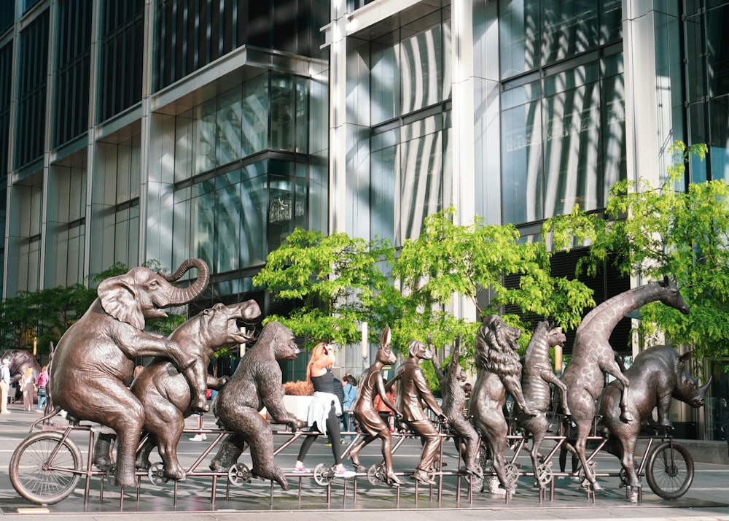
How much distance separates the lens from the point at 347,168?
35.6 metres

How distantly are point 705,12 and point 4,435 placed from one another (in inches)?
800

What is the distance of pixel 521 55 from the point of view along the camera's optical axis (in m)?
30.1

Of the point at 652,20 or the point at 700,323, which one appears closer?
the point at 700,323

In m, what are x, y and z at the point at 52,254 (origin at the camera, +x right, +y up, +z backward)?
(-19.73, 0.39, -59.22)

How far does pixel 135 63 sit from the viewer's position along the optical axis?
157ft

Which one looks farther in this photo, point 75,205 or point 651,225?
point 75,205

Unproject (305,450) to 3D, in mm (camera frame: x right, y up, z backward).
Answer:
(-792, -2562, -12648)

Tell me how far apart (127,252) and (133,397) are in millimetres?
42345

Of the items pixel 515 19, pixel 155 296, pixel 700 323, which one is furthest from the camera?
pixel 515 19

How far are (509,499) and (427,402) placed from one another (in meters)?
1.72

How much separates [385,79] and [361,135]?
7.62ft

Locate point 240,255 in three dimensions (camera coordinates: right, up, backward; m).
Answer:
(-5.49, 0.24, -41.41)

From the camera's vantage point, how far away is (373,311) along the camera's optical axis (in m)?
26.1

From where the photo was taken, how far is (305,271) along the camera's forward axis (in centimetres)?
2719

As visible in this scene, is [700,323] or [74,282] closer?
[700,323]

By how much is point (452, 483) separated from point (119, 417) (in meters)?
6.36

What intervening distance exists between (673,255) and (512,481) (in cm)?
831

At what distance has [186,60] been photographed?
43344mm

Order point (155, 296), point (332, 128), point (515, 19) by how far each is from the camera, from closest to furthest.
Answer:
point (155, 296) < point (515, 19) < point (332, 128)

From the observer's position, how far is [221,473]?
10820 mm

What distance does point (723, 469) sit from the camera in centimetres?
1953

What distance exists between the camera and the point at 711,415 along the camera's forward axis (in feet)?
71.4
